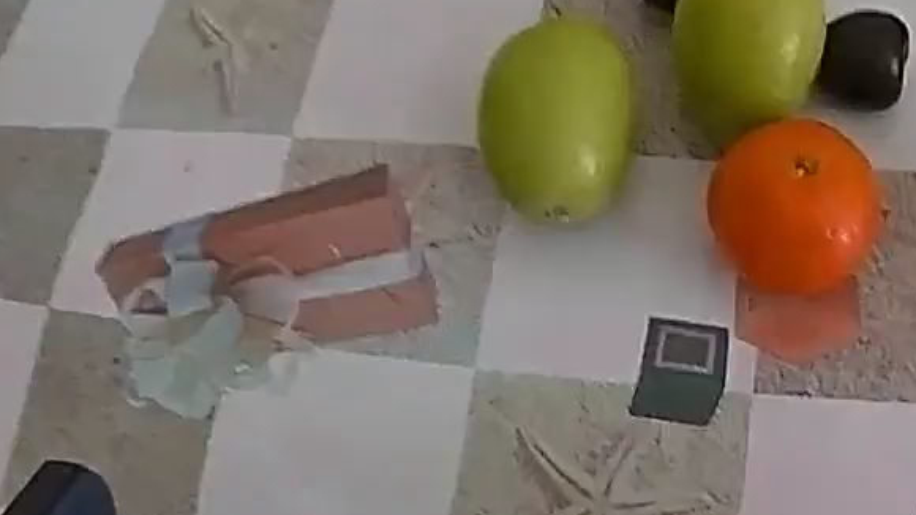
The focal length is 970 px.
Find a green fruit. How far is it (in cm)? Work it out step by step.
Location: (558, 89)
Edge pixels: (555, 16), (555, 221)
Apparent size = 221 - 16 = 205 px
True size ≈ 5.0 cm
Distance = focal length * true size / apparent size = 970 * 5.0 / 205 = 23.7 cm
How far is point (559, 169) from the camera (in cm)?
22.0
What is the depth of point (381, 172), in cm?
26.3
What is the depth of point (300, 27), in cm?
29.4
